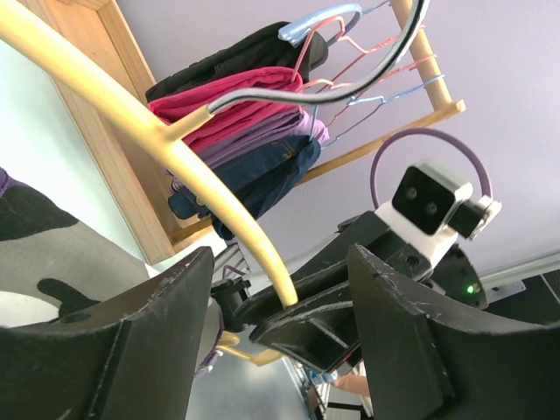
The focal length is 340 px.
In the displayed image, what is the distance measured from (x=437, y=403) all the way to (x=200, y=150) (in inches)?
20.47

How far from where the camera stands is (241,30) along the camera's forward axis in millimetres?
805

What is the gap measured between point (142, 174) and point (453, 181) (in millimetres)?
562

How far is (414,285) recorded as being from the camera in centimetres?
9.8

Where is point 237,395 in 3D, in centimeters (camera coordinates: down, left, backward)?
(37.3, 9.2, -69.1)

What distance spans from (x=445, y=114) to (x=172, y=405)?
557 millimetres

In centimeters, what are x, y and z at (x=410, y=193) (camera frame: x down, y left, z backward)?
(-1.4, -9.7, -25.9)

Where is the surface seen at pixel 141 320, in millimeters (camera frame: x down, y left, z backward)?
(24, 32, -76)

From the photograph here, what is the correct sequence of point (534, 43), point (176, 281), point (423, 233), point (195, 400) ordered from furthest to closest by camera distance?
point (534, 43) > point (195, 400) > point (423, 233) > point (176, 281)

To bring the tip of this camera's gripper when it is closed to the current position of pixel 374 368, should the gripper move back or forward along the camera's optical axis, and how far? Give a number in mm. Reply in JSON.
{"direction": "back", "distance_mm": 42}

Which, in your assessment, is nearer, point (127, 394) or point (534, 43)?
point (127, 394)

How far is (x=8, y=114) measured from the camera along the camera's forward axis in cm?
47.5

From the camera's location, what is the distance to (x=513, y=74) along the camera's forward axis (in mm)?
705

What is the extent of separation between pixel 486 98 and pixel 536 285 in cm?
48.8

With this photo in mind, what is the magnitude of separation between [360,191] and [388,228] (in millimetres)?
599

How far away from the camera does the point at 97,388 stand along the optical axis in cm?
6.2

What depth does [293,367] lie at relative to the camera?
96.1 centimetres

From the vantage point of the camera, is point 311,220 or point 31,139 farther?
point 311,220

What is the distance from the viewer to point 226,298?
57.4 centimetres

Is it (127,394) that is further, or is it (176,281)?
(176,281)

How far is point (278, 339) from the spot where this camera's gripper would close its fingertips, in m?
0.07

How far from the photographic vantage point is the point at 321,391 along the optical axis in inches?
41.36

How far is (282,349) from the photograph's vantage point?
19.9cm

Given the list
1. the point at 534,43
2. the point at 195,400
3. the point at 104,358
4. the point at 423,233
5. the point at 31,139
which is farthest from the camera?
the point at 534,43

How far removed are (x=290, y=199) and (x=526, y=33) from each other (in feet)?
1.99

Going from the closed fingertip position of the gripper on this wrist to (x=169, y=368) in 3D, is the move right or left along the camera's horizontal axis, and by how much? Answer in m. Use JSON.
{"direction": "left", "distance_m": 0.029}

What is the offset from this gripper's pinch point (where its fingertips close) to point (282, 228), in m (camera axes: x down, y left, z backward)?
(0.024, 0.000, -0.744)
